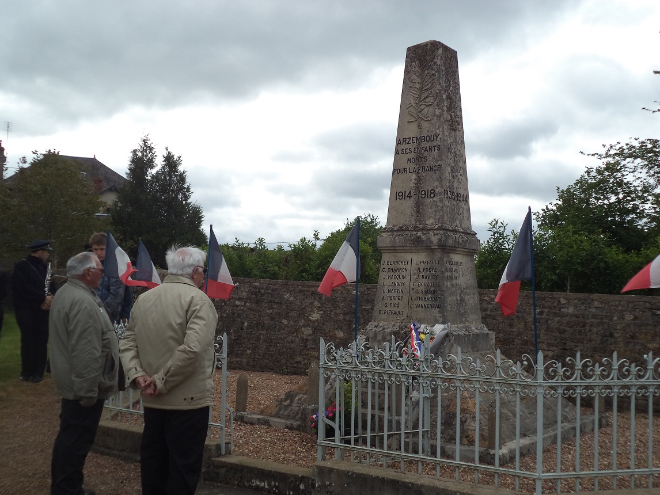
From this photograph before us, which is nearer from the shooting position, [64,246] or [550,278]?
[550,278]

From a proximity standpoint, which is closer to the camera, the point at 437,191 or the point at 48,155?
the point at 437,191

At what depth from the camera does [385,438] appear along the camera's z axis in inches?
180

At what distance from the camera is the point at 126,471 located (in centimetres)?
528

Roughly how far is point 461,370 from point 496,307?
19.1 feet

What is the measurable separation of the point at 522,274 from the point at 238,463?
3.84 meters

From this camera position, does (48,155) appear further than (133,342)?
Yes

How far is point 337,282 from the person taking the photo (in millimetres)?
6804

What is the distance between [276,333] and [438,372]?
301 inches

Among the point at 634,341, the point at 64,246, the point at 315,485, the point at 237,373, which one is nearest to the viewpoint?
the point at 315,485

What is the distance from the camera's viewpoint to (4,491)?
4.65 meters

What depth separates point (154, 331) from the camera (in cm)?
373

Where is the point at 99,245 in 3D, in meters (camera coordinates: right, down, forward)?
(-3.01, -0.03, 7.49)

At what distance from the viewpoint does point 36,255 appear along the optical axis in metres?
7.83

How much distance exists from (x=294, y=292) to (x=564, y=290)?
576 cm

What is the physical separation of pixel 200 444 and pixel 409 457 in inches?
64.5

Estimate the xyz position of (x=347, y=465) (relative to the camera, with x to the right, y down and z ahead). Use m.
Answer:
(0.14, 1.73, 4.55)

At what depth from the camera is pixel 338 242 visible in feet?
53.2

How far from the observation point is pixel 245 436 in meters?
6.44

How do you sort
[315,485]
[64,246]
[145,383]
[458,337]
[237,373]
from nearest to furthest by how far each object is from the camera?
[145,383]
[315,485]
[458,337]
[237,373]
[64,246]

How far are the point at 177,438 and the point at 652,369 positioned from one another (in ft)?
11.4

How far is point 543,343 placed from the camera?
30.6ft

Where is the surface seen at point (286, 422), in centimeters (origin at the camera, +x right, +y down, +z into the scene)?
(-52, 209, 688)
